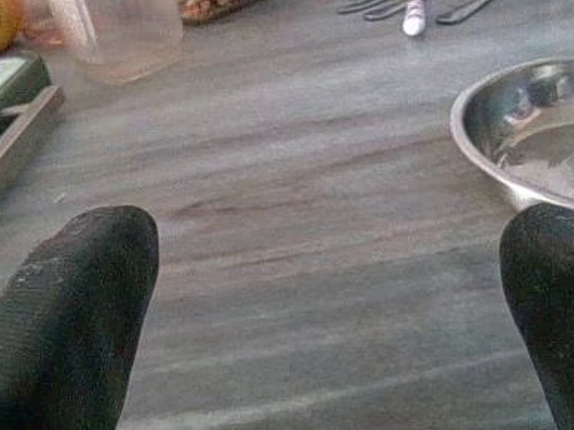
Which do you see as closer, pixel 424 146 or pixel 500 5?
pixel 424 146

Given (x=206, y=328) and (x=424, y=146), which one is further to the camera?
(x=424, y=146)

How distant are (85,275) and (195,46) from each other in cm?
40.0

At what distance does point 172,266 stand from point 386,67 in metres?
0.203

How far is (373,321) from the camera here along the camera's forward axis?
192mm

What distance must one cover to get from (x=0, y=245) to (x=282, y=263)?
0.421ft

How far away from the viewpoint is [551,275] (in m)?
0.083

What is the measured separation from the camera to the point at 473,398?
164mm

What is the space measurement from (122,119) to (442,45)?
0.206 meters

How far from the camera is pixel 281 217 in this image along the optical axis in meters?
0.247

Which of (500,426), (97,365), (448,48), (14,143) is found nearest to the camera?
(97,365)

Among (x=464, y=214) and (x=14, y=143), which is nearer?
(x=464, y=214)

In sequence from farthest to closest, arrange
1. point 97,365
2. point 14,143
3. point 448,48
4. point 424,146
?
point 448,48 > point 14,143 > point 424,146 > point 97,365

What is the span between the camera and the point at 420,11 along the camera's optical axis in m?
0.415

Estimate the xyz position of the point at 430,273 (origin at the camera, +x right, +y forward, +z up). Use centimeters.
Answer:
(4.9, 20.6, -2.0)

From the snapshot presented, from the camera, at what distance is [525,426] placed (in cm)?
15.7

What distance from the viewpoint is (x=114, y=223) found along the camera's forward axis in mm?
90

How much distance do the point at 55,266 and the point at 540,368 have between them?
0.069 metres

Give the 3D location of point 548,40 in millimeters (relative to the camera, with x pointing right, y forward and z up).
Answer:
(161, 364, 108)

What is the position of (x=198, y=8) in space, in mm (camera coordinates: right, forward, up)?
(-73, 485, 169)

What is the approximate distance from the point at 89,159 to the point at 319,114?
0.125m

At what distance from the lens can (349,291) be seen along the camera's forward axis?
204 millimetres

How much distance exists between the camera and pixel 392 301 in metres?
0.197
